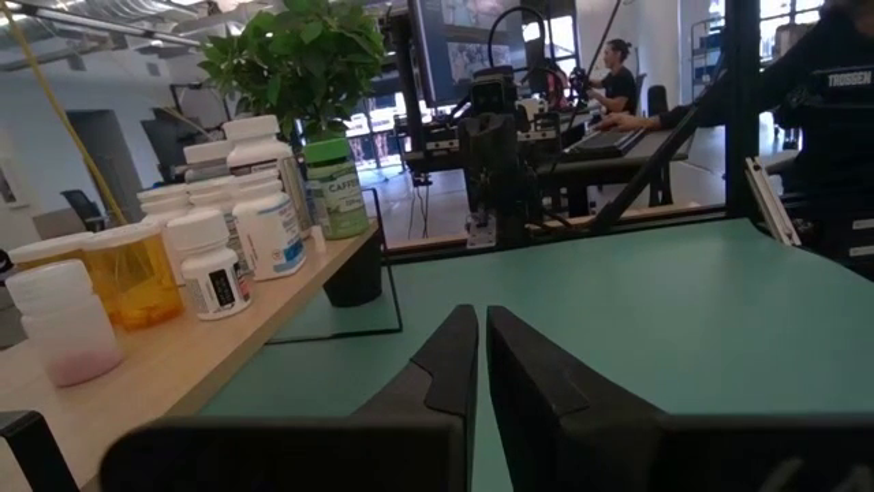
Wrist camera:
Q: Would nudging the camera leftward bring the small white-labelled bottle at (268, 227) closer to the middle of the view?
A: yes
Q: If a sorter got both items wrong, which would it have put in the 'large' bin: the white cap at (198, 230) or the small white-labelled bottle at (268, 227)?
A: the white cap
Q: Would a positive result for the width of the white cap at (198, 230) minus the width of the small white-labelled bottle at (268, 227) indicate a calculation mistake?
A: yes
